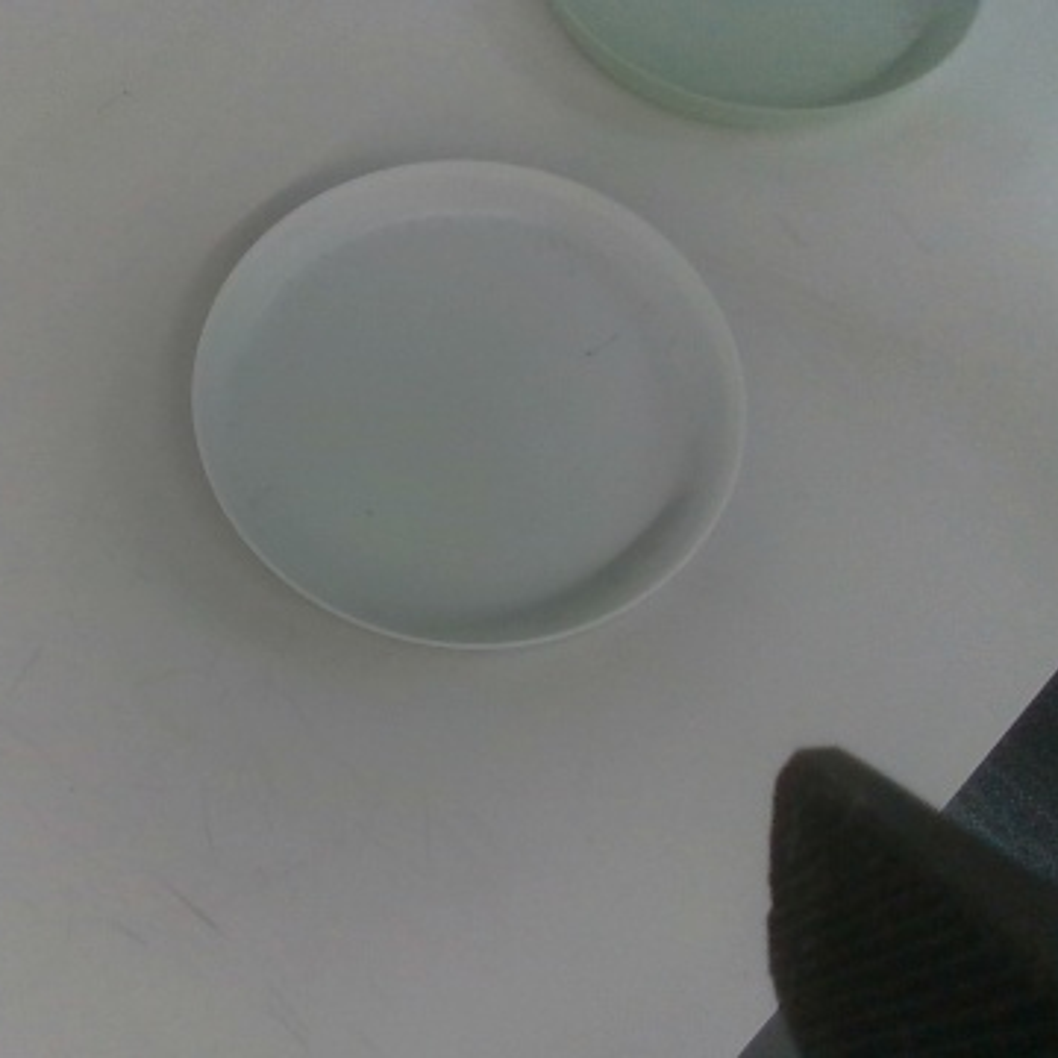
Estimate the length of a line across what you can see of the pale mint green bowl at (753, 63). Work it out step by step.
True size ≈ 14.0 cm
Edge pixels: (598, 63), (938, 63)
Size in pixels = 938 − 598 = 340 px
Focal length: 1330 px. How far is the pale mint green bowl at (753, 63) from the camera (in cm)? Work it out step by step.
Depth = focal length × true size ÷ size in pixels = 1330 × 14.0 ÷ 340 = 54.8 cm
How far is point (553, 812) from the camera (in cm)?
41.8
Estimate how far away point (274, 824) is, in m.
0.415
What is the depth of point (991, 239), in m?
0.517
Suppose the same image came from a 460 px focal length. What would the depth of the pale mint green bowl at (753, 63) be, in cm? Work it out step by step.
Depth = focal length × true size ÷ size in pixels = 460 × 14.0 ÷ 340 = 18.9 cm
